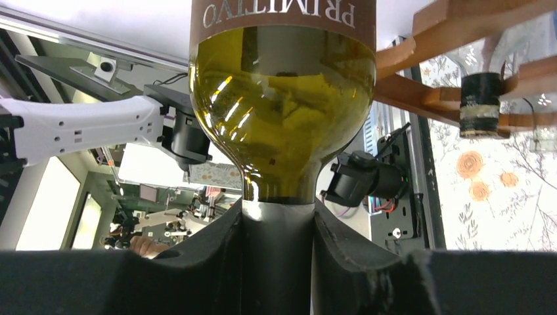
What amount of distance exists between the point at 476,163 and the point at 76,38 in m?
0.80

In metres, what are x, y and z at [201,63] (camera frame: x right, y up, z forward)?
(-0.027, 0.033, 0.096)

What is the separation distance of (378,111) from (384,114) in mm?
22

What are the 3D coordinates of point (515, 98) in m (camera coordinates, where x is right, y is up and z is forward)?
(0.203, 0.055, 0.244)

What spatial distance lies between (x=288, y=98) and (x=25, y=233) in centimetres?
429.9

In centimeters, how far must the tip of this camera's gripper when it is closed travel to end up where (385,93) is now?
19.6

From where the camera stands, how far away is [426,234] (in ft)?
1.46

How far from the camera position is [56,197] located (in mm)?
3717

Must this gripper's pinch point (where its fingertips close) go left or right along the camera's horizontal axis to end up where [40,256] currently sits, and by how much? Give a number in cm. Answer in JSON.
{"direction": "left", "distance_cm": 3.1}

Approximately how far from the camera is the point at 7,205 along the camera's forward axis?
2.88 metres

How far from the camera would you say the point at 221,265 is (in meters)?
0.08

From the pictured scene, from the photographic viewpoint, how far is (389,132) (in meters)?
0.57

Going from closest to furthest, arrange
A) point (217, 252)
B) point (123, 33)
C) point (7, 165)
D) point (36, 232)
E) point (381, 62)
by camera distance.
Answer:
point (217, 252), point (381, 62), point (7, 165), point (123, 33), point (36, 232)

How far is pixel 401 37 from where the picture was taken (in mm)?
595

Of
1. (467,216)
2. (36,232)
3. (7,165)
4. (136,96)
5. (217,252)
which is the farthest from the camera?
(36,232)

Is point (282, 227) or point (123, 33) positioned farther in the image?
point (123, 33)

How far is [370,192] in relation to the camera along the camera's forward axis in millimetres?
480

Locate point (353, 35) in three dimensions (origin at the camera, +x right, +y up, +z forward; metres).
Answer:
(0.023, 0.040, 0.091)

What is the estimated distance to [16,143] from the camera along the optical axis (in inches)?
11.42

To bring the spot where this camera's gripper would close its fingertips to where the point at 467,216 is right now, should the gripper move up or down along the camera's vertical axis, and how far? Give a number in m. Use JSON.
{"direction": "down", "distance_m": 0.060}

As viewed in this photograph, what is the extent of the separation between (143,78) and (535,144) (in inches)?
32.22

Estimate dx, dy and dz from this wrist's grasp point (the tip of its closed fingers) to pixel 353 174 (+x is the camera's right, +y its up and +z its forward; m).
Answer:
(0.111, -0.002, 0.286)

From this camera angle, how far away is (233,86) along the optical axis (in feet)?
0.30

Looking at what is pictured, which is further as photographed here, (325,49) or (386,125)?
(386,125)

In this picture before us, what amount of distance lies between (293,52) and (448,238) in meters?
0.43

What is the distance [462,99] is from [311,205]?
223 mm

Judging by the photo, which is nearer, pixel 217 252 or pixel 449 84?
pixel 217 252
